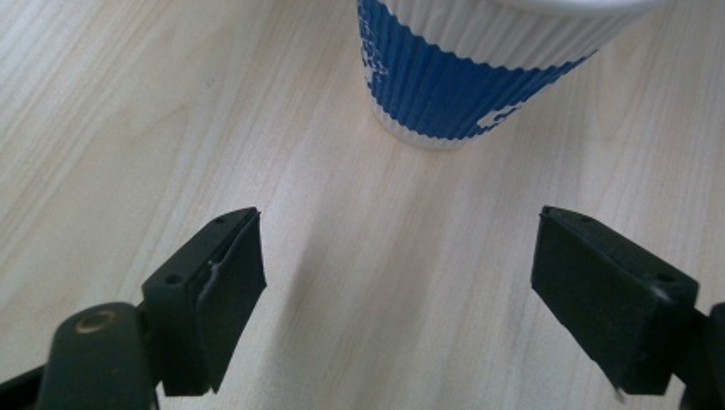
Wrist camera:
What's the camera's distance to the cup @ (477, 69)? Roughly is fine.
The depth is 8 cm.
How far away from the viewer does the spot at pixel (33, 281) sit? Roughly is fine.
Around 13 cm.
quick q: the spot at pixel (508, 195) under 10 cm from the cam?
No
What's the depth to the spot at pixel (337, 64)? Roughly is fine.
The depth is 16 cm.
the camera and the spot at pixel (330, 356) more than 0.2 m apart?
No
